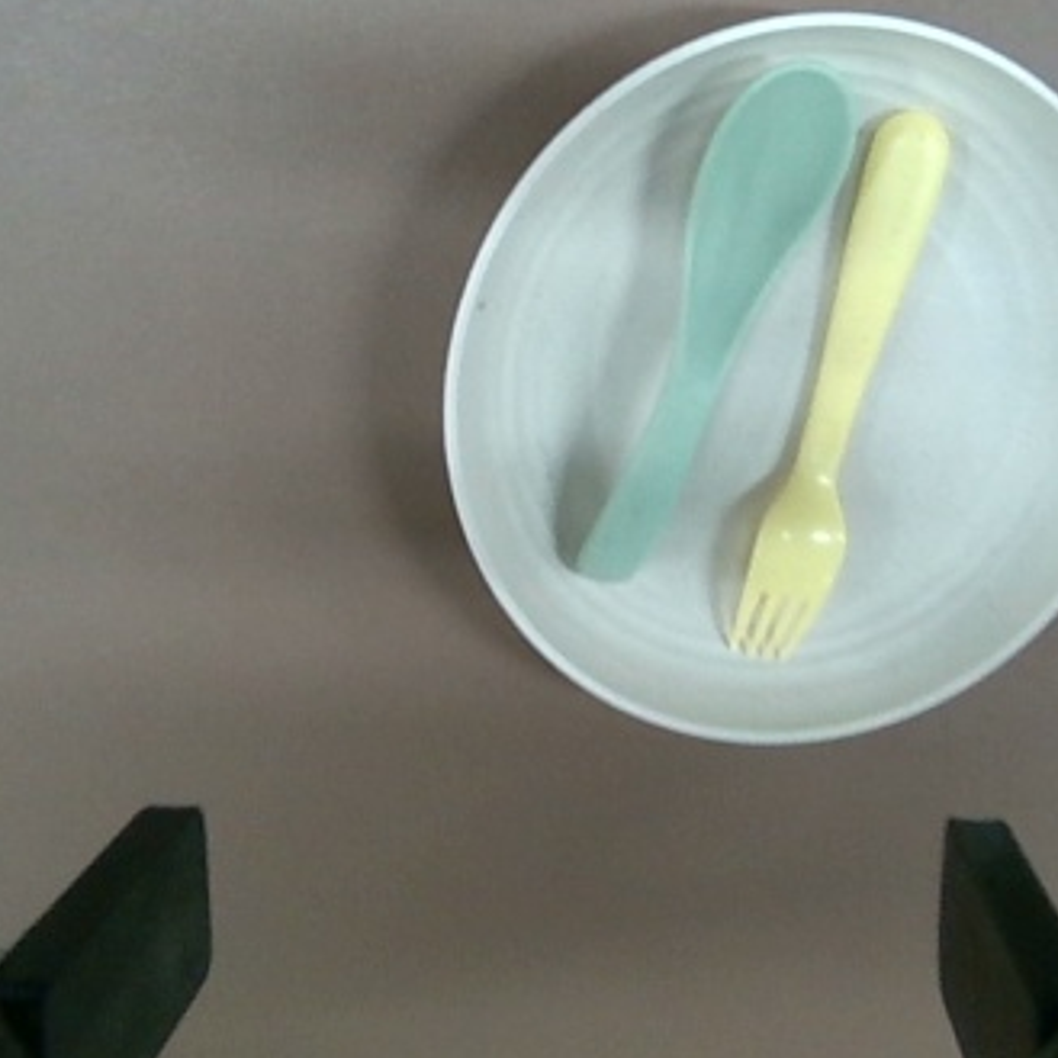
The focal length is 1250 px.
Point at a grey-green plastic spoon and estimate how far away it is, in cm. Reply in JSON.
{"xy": [709, 313], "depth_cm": 32.6}
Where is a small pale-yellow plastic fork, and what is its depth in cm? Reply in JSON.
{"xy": [840, 384], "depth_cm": 34.8}
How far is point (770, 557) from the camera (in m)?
0.357
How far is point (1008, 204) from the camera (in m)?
0.347
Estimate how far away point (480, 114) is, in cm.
31.6
